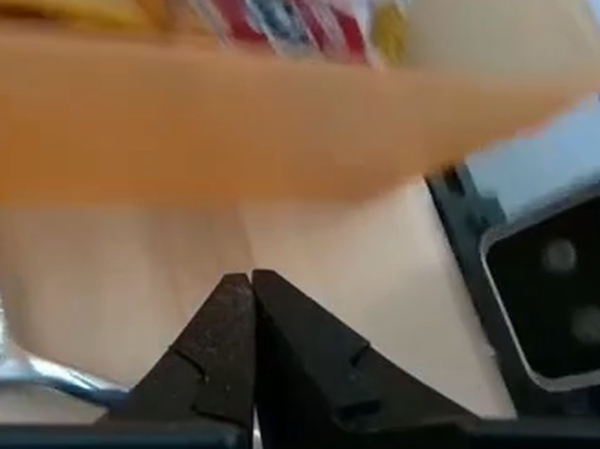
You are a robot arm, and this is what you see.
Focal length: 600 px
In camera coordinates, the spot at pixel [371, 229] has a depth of 18.0 centimetres.
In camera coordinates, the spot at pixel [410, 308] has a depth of 17.5 centimetres.
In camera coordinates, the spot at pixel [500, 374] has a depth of 18.0 centimetres.
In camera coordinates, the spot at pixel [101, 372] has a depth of 12.7 centimetres.
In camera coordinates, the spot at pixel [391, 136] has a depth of 13.9 centimetres.
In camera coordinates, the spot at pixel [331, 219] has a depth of 17.5 centimetres.
